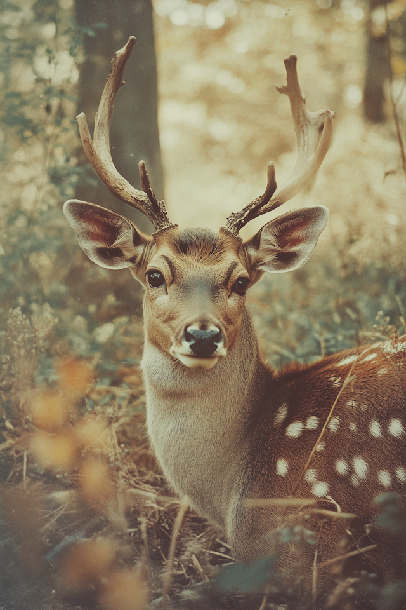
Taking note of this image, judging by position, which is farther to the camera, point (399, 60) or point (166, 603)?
point (399, 60)

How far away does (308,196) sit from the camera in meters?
2.70

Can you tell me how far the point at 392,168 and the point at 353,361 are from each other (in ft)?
3.67

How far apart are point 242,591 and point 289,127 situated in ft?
7.49

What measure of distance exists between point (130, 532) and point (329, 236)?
6.30 feet

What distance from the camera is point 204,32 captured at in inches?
94.7

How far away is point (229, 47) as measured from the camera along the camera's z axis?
95.0 inches

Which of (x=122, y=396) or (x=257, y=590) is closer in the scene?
(x=257, y=590)

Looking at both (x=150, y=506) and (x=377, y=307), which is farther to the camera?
(x=377, y=307)

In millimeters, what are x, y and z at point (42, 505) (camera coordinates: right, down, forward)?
(-764, 951, 2260)

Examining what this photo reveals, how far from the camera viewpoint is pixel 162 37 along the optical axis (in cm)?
240

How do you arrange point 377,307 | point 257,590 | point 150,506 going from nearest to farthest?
point 257,590, point 150,506, point 377,307

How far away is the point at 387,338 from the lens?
2.45 metres

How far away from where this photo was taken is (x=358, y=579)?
1.93m

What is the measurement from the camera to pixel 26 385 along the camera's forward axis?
7.71 feet

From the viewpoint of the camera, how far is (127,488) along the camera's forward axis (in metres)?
2.34

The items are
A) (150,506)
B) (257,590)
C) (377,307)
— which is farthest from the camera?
(377,307)

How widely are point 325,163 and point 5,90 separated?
1718mm

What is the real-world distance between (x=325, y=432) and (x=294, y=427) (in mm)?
132

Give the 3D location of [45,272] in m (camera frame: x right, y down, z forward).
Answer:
(-0.81, -0.17, 2.44)

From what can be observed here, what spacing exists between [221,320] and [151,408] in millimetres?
598

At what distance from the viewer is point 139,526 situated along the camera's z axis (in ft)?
7.43

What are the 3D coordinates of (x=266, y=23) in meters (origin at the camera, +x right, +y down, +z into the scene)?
(0.32, -1.42, 2.40)
